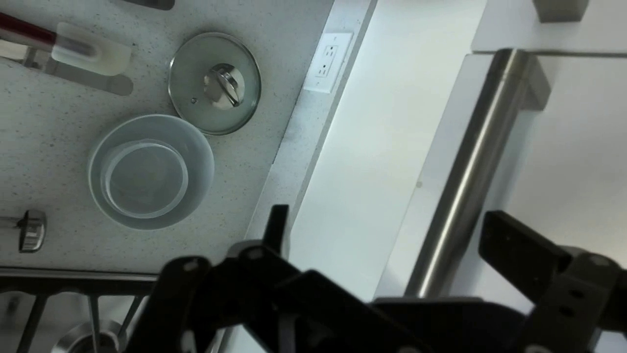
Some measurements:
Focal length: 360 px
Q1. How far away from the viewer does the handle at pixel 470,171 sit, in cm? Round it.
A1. approximately 14 cm

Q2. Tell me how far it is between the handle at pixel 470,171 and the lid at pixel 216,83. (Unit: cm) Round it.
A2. approximately 55 cm

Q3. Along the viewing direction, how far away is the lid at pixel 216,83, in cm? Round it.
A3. approximately 61 cm

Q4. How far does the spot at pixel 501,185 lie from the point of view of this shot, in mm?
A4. approximately 159 mm

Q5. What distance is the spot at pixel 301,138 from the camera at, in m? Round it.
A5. approximately 0.74 m

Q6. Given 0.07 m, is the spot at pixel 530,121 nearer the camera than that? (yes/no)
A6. no

